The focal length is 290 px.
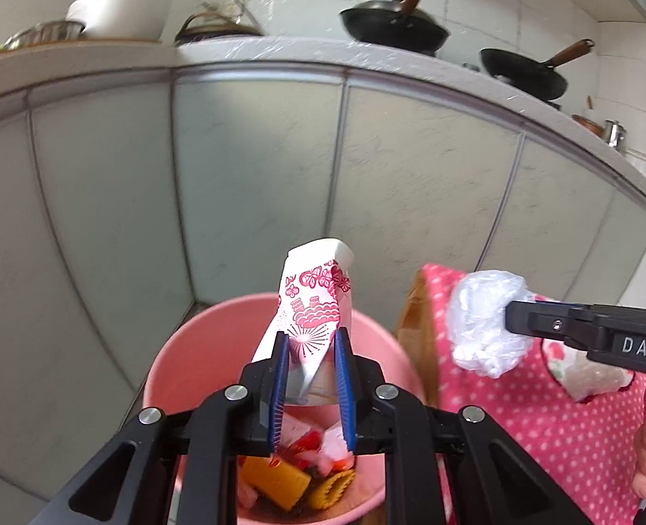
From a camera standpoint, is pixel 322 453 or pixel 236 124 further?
pixel 236 124

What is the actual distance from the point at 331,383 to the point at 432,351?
0.507 ft

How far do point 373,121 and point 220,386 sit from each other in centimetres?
50.8

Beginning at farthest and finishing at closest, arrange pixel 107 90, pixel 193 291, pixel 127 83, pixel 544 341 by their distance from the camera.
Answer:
pixel 193 291 > pixel 127 83 > pixel 107 90 > pixel 544 341

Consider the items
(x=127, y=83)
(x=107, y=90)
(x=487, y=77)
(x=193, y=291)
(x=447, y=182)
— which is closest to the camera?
(x=107, y=90)

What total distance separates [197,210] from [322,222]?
1.002ft

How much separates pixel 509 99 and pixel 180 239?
0.836 m

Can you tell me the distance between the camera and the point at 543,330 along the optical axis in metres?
0.103

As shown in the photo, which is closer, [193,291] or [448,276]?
[448,276]

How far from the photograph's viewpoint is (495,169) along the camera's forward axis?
0.511 metres

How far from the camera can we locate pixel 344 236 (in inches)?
25.46

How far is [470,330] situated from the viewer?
132 mm

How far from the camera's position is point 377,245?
64.8cm

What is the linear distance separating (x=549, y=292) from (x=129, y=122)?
3.665 feet

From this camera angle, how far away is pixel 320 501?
0.748ft

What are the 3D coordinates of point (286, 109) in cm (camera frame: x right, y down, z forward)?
(-6.8, -29.8, 50.1)

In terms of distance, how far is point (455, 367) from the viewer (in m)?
0.214

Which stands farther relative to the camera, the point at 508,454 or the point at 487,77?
the point at 487,77

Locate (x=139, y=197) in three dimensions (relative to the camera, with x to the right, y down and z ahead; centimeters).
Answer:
(-36.7, -13.2, 48.1)

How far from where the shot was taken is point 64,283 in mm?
306

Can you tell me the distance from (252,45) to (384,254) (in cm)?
53.5

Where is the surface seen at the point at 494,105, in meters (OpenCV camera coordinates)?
(0.349, -0.314, 0.438)

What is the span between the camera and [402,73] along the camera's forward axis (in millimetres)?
427
